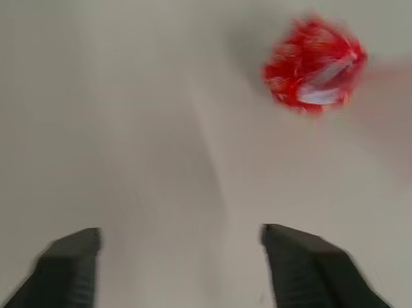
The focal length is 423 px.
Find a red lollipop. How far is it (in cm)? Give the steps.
Location: (313, 64)
Opposite edges: (289, 107), (339, 27)
Apparent size = √((339 - 289)² + (107 - 27)²) = 94 px
Real size ≈ 2.9 cm
Distance = focal length · real size / apparent size = 423 · 2.9 / 94 = 13.1 cm
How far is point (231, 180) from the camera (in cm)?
13.5
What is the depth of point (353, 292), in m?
0.07
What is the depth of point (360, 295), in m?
0.07
